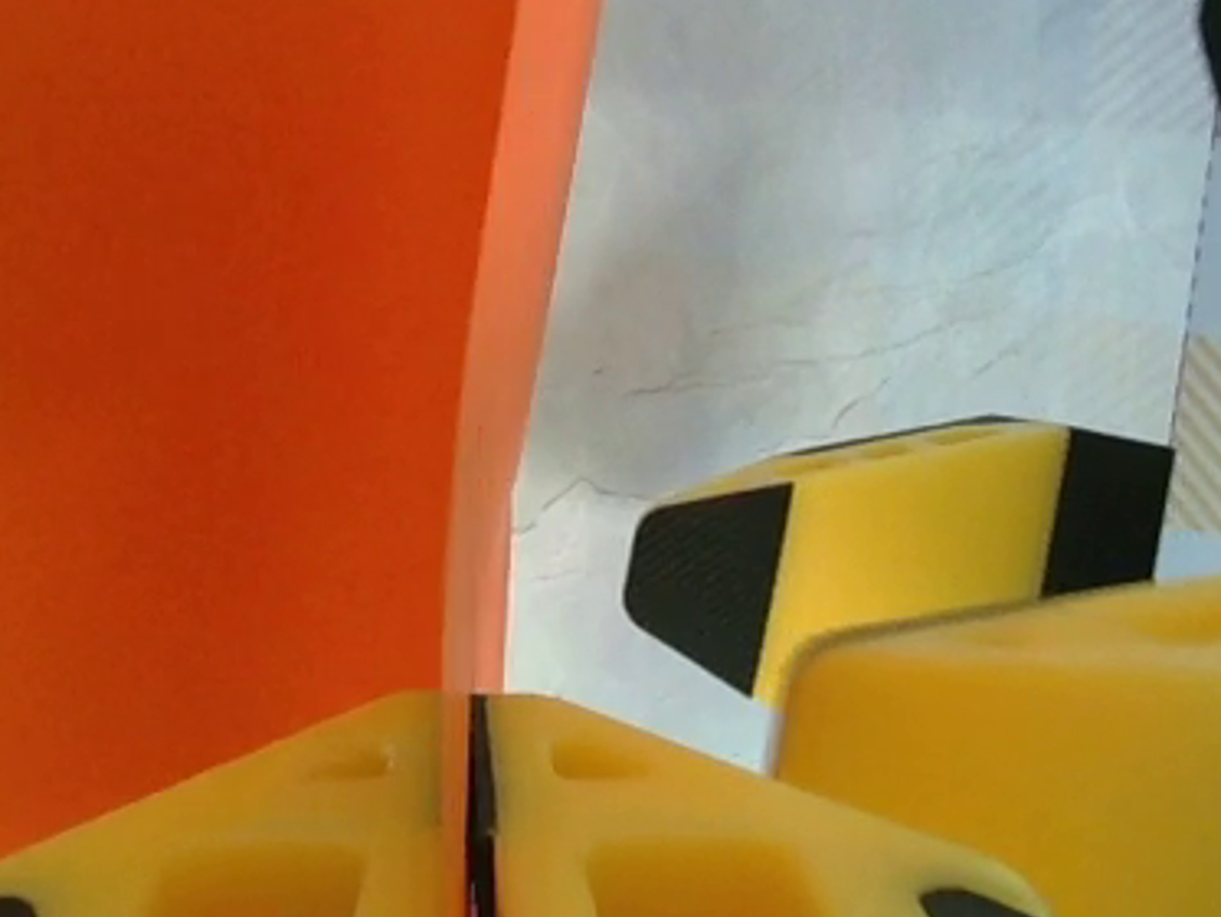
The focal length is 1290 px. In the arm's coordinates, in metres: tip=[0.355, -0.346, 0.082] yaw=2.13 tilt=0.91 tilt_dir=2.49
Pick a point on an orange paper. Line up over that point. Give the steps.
Orange paper: pixel (67, 21)
Spot straight below the gripper: (20, 562)
Error right in the image: about 0.007 m
Error up in the image: about 0.055 m
Image right, in the arm's axes = (cos(yaw), sin(yaw)) = (cos(2.13), sin(2.13)) = (-0.531, 0.848)
Image up, in the arm's axes = (-sin(yaw), cos(yaw)) = (-0.848, -0.531)
Move = error right * image right + error up * image up = 0.007 * (-0.531, 0.848) + 0.055 * (-0.848, -0.531) = (-0.050, -0.023) m
Target = tip + move = (0.355, -0.346) + (-0.050, -0.023) = (0.305, -0.369) m
Distance to move = sqrt((-0.050)^2 + (-0.023)^2) = 0.055 m
Lined up to begin with (within 0.02 m)? 0.055 >= 0.02, so no
